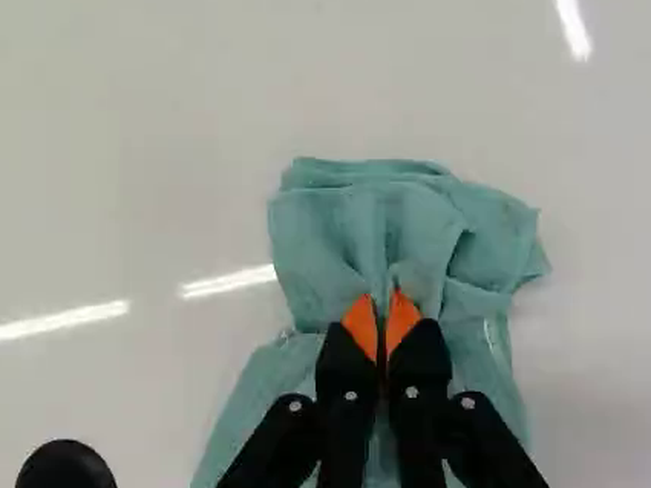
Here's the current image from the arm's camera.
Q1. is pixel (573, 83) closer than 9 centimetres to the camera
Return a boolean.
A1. false

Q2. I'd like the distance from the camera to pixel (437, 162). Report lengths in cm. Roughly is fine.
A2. 21 centimetres

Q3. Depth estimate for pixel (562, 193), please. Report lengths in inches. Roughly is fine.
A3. 7 inches

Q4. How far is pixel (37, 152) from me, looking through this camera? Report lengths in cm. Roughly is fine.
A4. 30 centimetres

